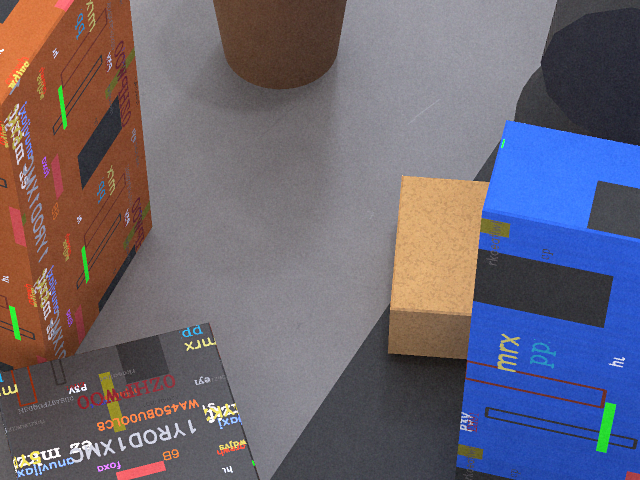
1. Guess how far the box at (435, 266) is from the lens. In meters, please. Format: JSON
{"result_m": 0.860}
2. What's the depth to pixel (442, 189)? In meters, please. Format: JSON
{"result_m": 0.883}
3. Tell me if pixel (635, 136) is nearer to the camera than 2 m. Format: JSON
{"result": true}
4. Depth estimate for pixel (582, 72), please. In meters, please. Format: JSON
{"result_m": 0.822}
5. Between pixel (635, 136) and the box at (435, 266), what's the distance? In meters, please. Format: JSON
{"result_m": 0.094}
